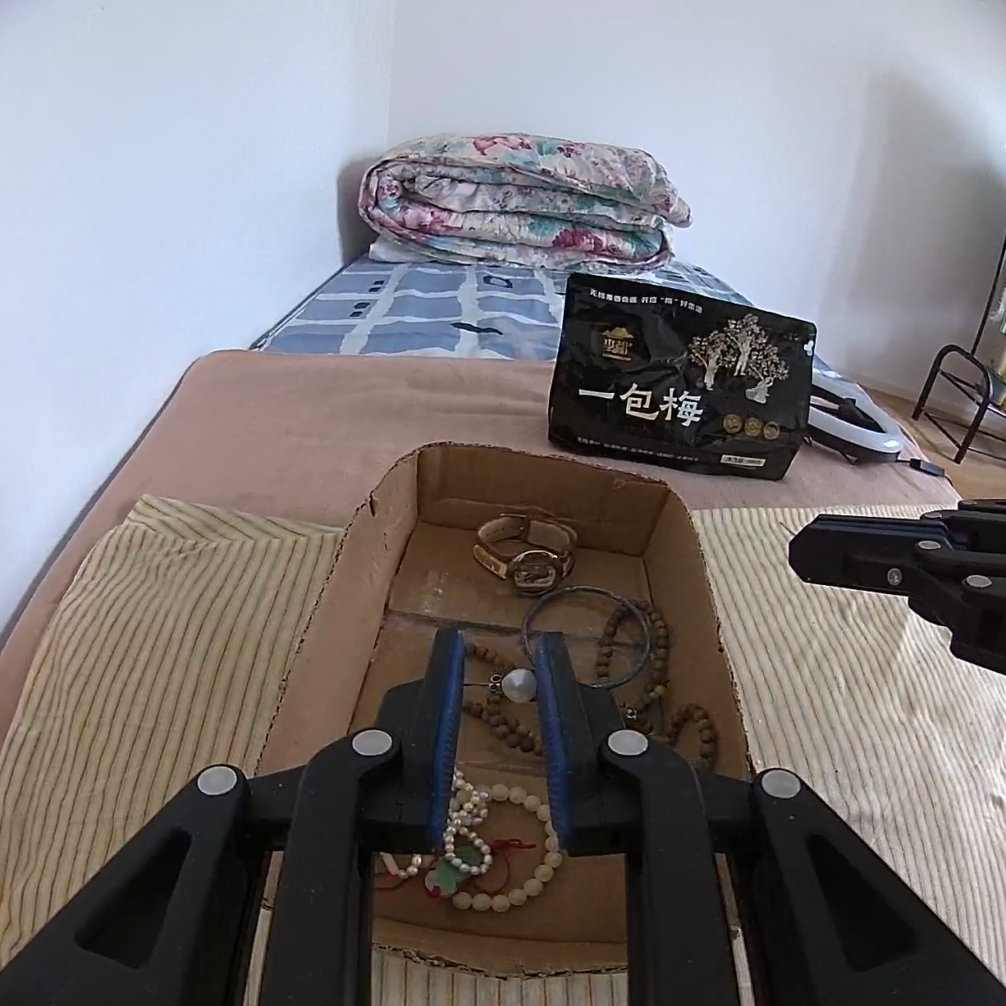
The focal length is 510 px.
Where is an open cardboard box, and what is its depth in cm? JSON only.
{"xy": [363, 575], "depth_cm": 25.9}
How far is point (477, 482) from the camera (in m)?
0.329
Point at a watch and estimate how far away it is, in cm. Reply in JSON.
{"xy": [528, 555], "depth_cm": 29.1}
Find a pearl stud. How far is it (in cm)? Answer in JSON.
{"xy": [519, 686], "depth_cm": 13.6}
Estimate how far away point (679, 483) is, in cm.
42.4
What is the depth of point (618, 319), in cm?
39.4
